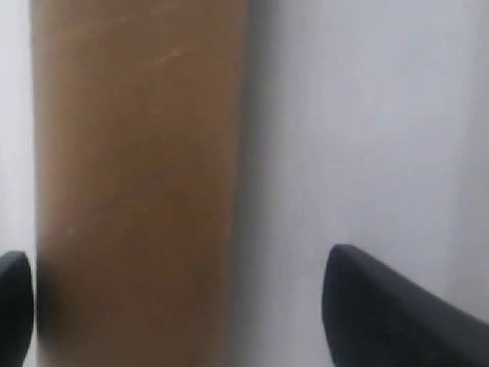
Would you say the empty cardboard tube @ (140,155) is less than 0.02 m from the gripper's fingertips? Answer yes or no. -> No
